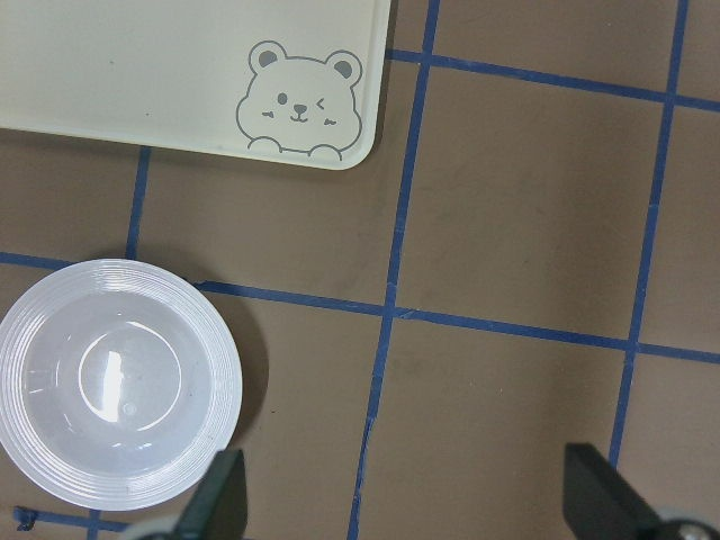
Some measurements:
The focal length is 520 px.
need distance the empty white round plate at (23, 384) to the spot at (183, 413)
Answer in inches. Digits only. 5.6
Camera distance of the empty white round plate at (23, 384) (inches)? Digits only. 18.2
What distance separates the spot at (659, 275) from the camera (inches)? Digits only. 19.8
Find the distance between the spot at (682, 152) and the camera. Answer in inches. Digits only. 19.6
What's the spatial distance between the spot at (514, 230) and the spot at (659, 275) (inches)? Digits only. 5.9
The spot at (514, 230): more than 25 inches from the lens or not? no
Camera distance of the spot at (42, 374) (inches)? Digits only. 18.5
